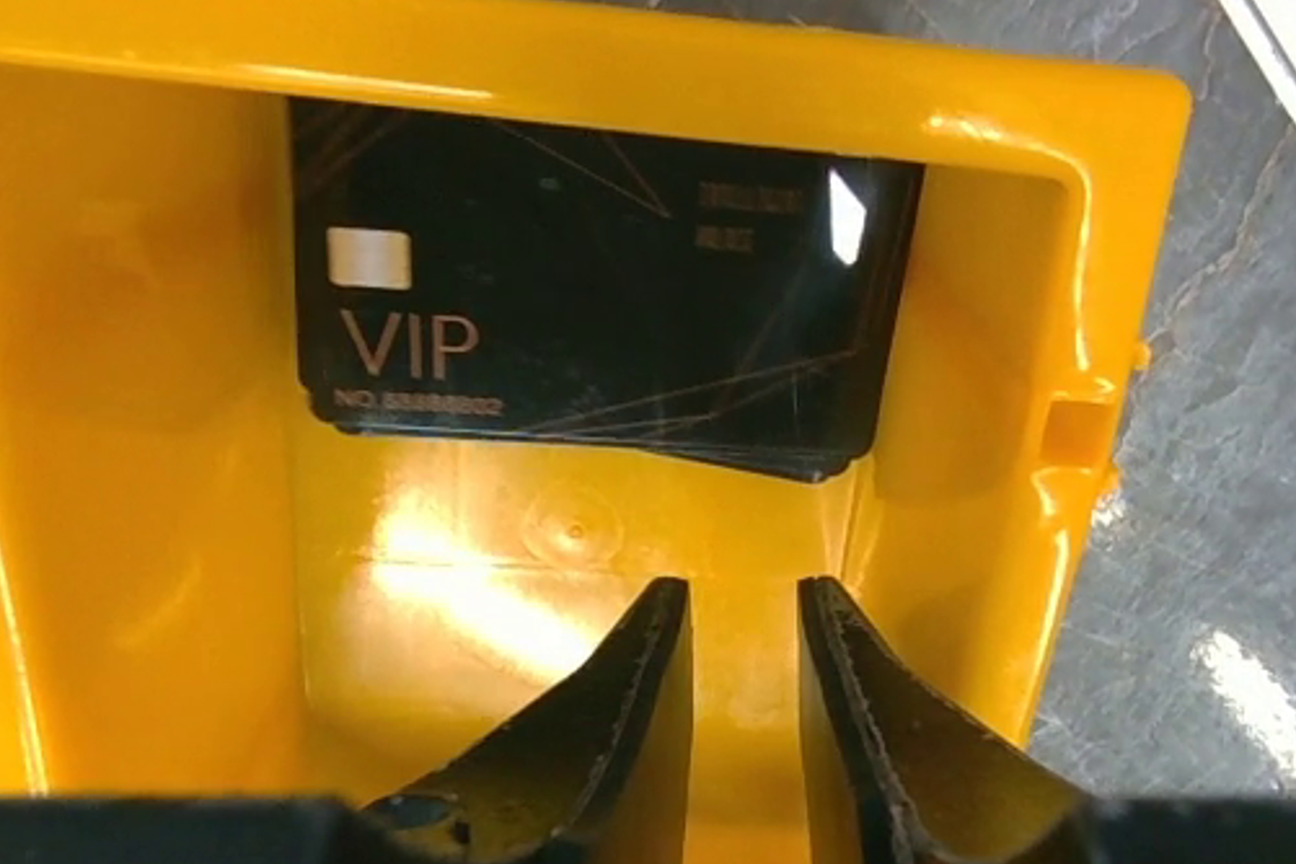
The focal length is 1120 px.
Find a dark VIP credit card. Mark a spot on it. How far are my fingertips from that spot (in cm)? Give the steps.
Where the fingertips would meet: at (746, 601), depth ≈ 14.9 cm
Dark VIP credit card: at (596, 314), depth ≈ 16.7 cm
Ahead = object depth − fingertip depth = 16.7 − 14.9 = 1.8 cm
Right of the fingertips ≈ -2.2 cm
Down from the fingertips ≈ -4.1 cm
Total distance = √(ahead² + right² + down²) = √(1.8² + (-2.2)² + (-4.1)²) = 5.0 cm
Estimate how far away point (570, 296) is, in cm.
16.5
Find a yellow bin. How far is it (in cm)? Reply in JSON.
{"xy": [104, 366], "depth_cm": 12.3}
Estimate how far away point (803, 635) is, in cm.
12.7
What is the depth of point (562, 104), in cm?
9.8
